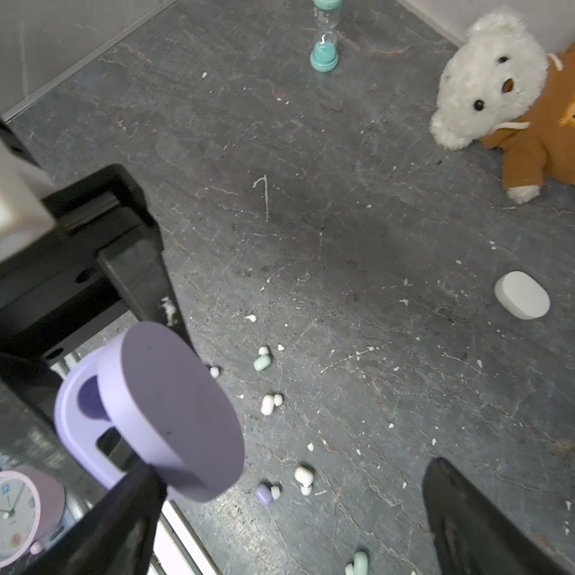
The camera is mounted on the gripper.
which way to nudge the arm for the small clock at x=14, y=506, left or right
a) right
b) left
b
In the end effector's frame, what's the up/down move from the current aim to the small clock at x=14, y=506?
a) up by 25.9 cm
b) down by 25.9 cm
b
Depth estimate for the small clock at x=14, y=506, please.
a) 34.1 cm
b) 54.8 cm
a
